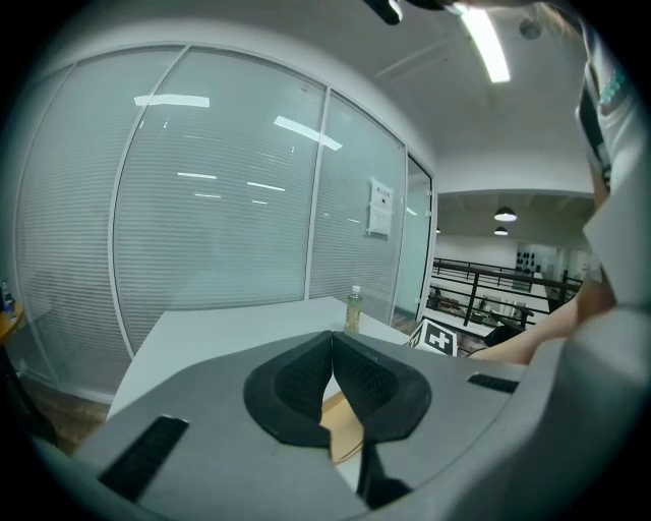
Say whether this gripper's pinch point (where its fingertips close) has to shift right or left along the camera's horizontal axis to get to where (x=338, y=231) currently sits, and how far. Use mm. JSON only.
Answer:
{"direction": "right", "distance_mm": 71}

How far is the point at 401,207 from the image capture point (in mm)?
1418

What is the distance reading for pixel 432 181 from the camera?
189.0cm

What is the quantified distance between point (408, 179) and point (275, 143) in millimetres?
1494

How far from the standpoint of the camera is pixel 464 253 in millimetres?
4411

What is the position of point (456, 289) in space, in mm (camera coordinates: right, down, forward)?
(2414, 577, 2337)

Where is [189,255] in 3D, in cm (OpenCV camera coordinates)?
(-62.7, -1.2, 56.8)

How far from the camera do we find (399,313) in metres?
1.775

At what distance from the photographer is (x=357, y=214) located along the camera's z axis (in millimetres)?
1101

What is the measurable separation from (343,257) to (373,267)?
0.361 metres

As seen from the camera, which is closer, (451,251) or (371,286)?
(371,286)

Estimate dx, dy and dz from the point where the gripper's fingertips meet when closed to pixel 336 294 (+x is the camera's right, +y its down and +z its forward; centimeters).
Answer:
(6.1, 20.6, 97.4)

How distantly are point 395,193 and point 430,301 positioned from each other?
234.6cm

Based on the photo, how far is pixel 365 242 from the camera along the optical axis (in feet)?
3.900

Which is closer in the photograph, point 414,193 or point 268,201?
point 268,201

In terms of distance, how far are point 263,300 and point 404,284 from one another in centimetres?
156.1

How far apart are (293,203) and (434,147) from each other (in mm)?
2680

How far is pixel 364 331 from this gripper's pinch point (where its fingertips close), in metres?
0.589

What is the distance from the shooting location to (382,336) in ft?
1.903

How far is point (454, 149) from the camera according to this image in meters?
1.696

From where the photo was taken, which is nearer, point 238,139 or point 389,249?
point 238,139

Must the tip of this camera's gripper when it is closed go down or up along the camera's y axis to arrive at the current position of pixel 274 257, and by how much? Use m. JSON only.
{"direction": "up", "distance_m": 0.057}

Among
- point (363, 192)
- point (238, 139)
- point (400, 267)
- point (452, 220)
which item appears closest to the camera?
point (238, 139)

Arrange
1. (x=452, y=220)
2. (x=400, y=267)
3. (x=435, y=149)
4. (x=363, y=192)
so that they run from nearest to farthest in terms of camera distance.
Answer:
(x=363, y=192), (x=400, y=267), (x=435, y=149), (x=452, y=220)

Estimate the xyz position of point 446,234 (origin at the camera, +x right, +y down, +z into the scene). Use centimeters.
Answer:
(455.4, -92.0, 496.7)

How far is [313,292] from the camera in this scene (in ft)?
3.194

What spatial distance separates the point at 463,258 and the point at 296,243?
6205 millimetres
